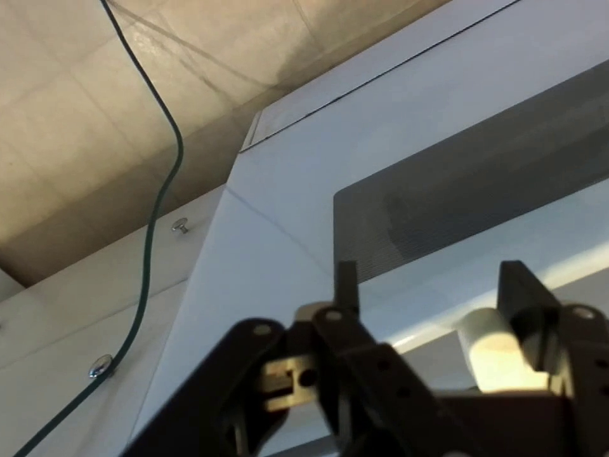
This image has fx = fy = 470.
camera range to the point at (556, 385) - 10.1 centimetres
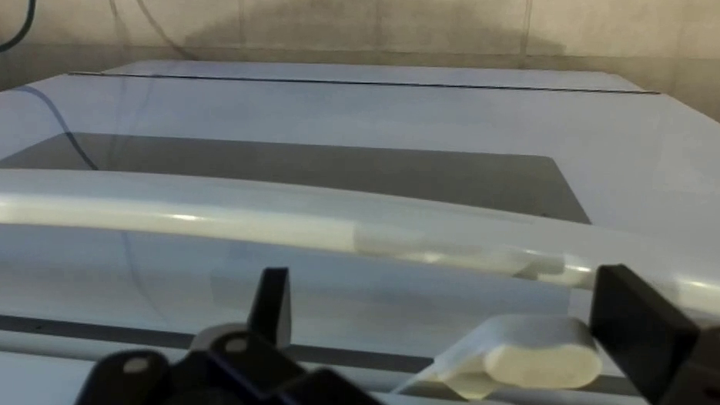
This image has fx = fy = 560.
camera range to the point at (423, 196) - 35.7 centimetres
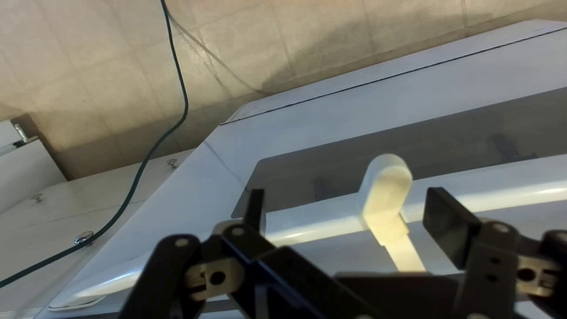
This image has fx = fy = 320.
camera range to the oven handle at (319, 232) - 21.2 centimetres
